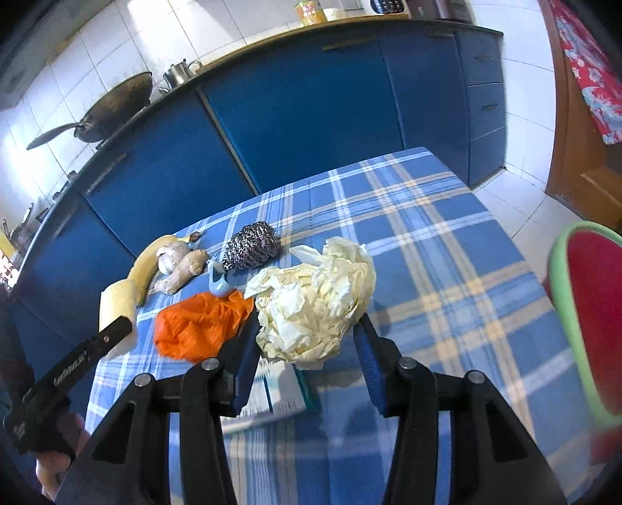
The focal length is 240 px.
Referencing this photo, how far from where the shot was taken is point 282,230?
0.274m

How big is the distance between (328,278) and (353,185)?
0.218 m

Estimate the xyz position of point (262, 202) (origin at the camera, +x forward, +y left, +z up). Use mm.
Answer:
(340, 69, 81)

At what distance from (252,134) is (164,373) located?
492 millimetres

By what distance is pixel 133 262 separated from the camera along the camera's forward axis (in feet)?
1.723

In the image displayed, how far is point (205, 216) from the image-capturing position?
1.811 ft

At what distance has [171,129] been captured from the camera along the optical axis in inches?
15.68

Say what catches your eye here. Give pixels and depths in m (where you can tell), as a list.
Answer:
- red bin [595, 330]
- crumpled plastic wad [315, 299]: 0.095 m
- checked tabletop [447, 248]: 0.178 m
- orange bag [198, 326]: 0.166 m

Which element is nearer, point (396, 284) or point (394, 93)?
point (396, 284)

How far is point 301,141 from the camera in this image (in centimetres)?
53.2

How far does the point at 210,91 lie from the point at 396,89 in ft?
1.608

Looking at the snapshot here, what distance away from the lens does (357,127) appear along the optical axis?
0.559m

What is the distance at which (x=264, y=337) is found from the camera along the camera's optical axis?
0.311 feet

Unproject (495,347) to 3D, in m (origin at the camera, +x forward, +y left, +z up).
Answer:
(0.113, -0.123, -0.060)

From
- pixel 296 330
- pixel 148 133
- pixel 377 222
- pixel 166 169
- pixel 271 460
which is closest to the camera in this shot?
pixel 296 330

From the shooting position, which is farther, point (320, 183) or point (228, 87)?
point (228, 87)

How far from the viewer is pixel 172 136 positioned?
0.408 meters

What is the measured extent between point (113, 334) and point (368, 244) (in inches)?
9.78
